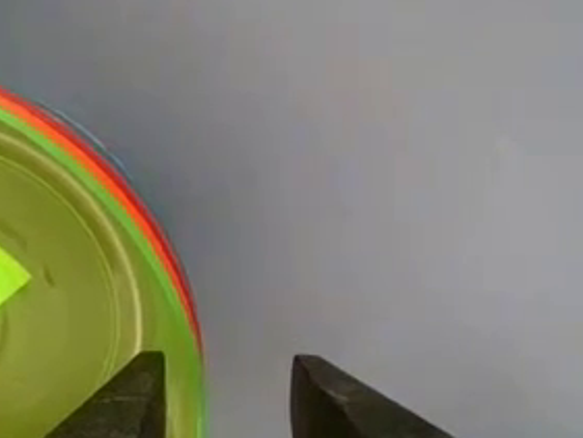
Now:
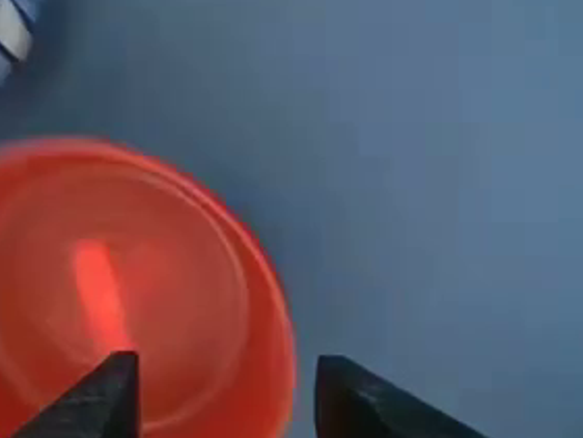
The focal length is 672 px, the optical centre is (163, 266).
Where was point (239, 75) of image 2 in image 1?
[157, 18]
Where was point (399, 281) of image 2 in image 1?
[313, 324]
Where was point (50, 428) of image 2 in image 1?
on the gripper
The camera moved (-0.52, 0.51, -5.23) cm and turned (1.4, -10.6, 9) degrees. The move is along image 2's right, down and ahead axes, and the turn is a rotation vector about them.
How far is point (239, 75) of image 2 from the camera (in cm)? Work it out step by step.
Match in image 1: (157, 18)
Lens distortion: small
With the camera's turn undone = (157, 18) rotated by (-1.4, 10.6, -9) degrees = (244, 28)
Disparity in y = 28 − 75 = -47 px
Pixels from centre = 28 − 266 = -238 px
Depth = (focal length × move down − pixels from centre × move ahead) ÷ disparity = (672 × 0.51 − (-238) × (-5.23)) ÷ (-47) = (342.72 − 1244.74) ÷ (-47) = -902.02 ÷ (-47) = 19.2 cm
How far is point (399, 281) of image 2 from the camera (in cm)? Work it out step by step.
Match in image 1: (313, 324)
Lens distortion: small
With the camera's turn undone = (313, 324) rotated by (-1.4, 10.6, -9) degrees = (460, 309)
Disparity in x = 460 − 399 = 61 px
Pixels from centre = 460 − 163 = 297 px
Depth = (focal length × move right − pixels from centre × move ahead) ÷ disparity = (672 × (-0.52) − 297 × (-5.23)) ÷ 61 = (-349.44 − (-1553.31)) ÷ 61 = 1203.87 ÷ 61 = 19.7 cm
